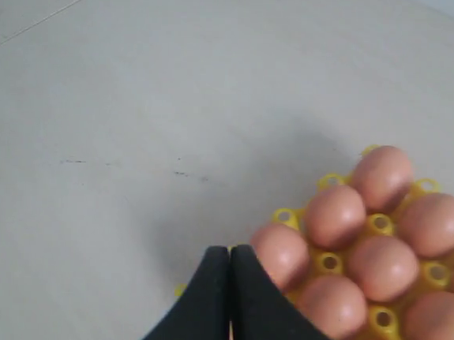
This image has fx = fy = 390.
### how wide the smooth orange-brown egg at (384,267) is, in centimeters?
Around 4.1cm across.

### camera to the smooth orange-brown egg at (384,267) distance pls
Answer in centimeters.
The camera is 24.4cm from the smooth orange-brown egg at (384,267).

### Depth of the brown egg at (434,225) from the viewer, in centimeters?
Approximately 25.7cm.

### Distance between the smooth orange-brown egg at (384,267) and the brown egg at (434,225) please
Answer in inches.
1.9in or so.

